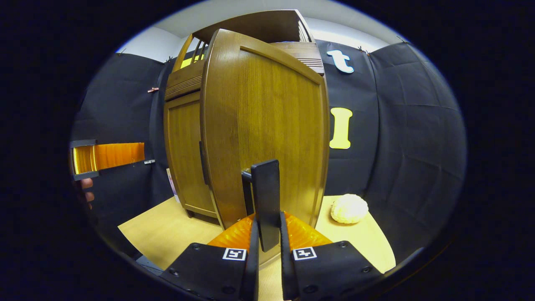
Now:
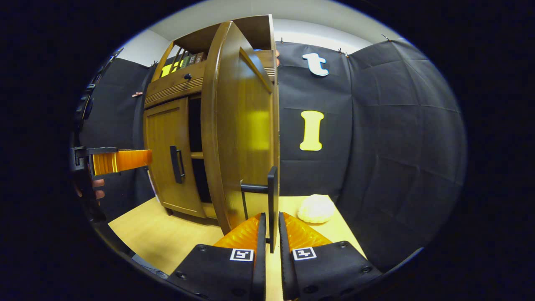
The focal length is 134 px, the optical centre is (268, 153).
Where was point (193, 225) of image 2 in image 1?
[219, 229]
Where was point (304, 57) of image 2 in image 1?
[328, 53]
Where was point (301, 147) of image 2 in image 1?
[331, 145]
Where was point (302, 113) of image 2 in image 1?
[332, 110]
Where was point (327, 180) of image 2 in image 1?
[354, 179]
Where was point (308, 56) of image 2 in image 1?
[332, 53]
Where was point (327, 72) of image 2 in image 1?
[352, 69]
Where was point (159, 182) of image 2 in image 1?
[182, 181]
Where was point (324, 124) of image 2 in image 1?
[352, 122]
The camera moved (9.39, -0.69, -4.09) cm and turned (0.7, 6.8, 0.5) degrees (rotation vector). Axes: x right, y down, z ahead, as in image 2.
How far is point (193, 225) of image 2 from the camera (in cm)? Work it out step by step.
Match in image 1: (219, 229)
Lens distortion: too large to triangulate
Estimated depth ≈ 48.1 cm
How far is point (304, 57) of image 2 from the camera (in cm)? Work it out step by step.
Match in image 1: (328, 53)
Lens distortion: too large to triangulate
Estimated depth ≈ 78.6 cm
